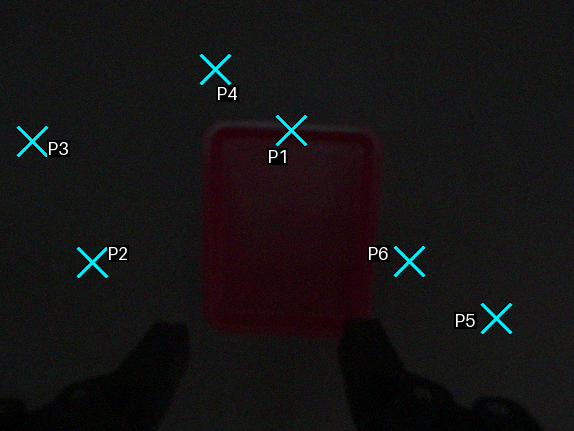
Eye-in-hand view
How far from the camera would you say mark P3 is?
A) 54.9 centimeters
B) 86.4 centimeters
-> A
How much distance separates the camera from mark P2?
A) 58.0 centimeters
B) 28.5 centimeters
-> A
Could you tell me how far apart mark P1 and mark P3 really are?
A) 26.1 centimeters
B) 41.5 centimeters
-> B
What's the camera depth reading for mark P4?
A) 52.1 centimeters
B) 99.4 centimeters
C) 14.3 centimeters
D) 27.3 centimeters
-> A
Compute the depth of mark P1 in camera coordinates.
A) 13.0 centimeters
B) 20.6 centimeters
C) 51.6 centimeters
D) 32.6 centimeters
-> C
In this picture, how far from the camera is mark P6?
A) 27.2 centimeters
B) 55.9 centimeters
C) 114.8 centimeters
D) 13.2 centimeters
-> B
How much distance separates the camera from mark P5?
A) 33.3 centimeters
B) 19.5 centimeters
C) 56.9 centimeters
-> C
